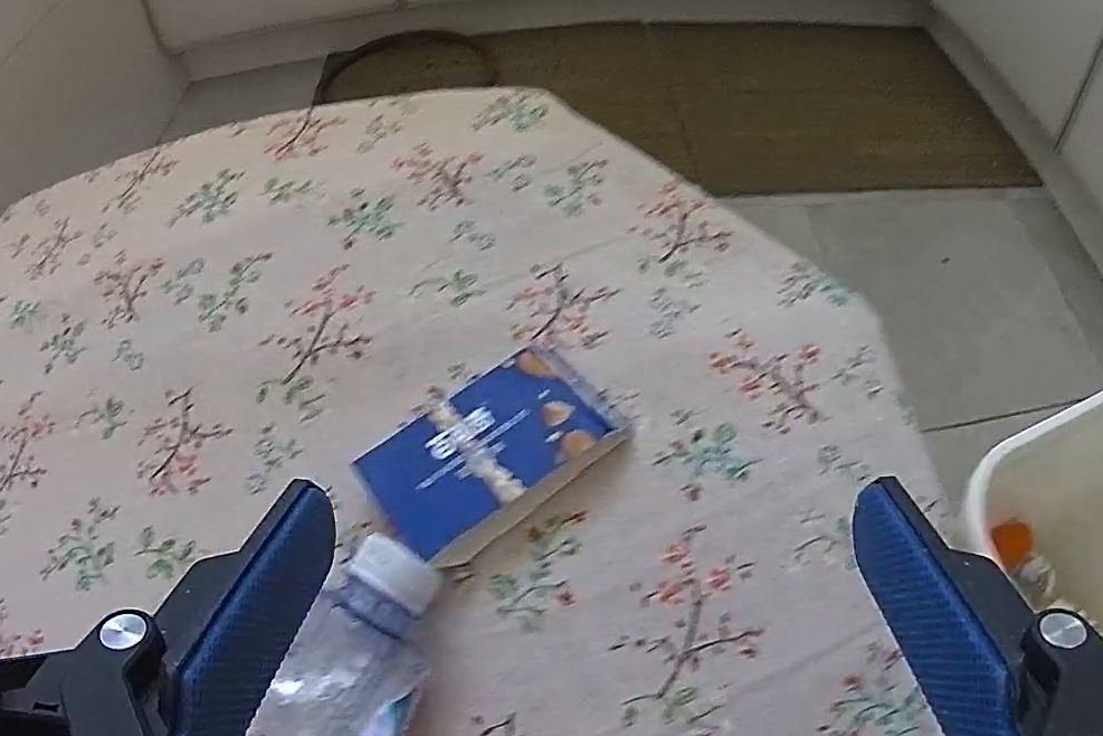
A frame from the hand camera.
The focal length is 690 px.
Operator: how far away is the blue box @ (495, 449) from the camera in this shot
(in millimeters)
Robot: ~268mm
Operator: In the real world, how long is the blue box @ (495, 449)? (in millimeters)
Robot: ~98mm
